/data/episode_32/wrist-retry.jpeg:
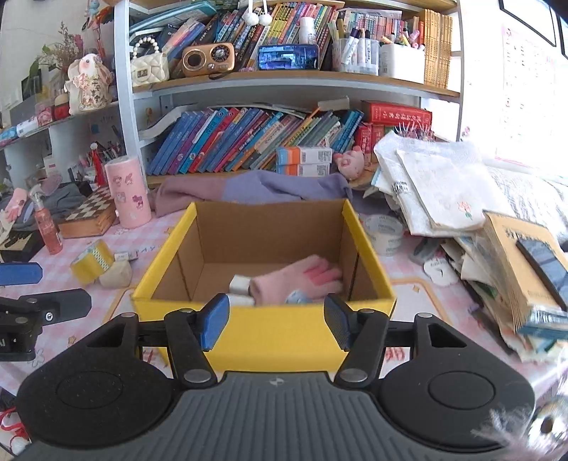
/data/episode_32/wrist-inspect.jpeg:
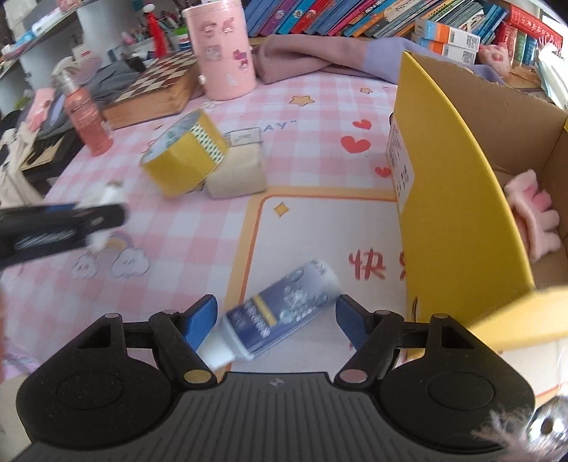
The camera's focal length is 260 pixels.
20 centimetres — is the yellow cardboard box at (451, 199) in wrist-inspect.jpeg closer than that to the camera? Yes.
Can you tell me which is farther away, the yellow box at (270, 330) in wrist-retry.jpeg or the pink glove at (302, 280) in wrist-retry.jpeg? pink glove
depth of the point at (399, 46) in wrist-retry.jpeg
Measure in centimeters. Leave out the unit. 47.7
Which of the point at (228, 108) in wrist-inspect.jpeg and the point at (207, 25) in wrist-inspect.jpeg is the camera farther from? point at (228, 108) in wrist-inspect.jpeg
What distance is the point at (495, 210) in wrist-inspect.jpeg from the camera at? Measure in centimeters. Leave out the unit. 7.3
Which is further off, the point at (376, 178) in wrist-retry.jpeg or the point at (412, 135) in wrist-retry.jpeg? point at (412, 135) in wrist-retry.jpeg
